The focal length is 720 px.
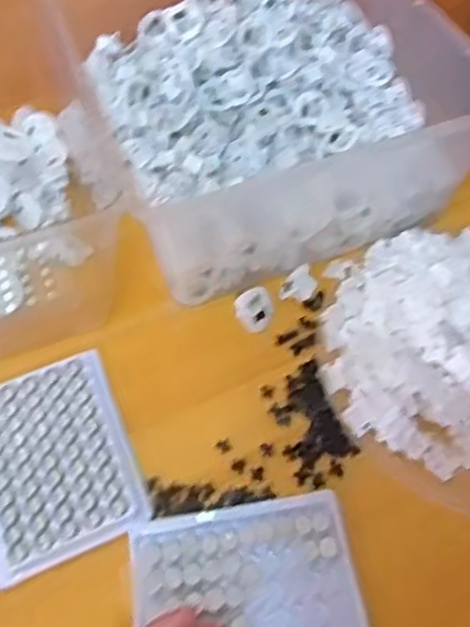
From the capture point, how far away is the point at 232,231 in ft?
1.758

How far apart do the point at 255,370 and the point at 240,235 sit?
0.098 metres

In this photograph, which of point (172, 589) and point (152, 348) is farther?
point (152, 348)

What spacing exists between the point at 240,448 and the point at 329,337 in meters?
0.102

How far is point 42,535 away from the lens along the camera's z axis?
468 mm

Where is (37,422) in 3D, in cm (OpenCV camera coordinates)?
(-13.1, 6.9, 50.6)

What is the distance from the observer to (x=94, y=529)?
1.545 ft

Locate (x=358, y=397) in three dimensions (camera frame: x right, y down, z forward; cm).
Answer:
(8.4, 5.4, 51.1)

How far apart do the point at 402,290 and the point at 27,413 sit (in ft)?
0.897

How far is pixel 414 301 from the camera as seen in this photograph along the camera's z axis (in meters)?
0.518

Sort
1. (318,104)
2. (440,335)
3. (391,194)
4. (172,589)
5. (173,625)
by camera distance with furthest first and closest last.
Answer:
(318,104) → (391,194) → (440,335) → (172,589) → (173,625)

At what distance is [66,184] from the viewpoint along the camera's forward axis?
60.6 centimetres

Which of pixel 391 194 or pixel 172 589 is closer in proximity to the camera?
pixel 172 589

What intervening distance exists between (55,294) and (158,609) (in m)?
0.226

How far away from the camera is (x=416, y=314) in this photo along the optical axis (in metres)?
0.517

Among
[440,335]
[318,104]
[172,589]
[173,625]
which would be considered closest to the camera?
[173,625]

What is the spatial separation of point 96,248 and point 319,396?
202 millimetres

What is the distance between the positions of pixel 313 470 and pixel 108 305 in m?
0.189

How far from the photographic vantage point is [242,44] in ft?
1.963

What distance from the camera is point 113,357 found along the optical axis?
0.539 m

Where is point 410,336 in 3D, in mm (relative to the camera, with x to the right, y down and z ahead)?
(124, 14, 516)

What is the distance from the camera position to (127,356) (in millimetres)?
540

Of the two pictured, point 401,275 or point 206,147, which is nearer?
point 401,275
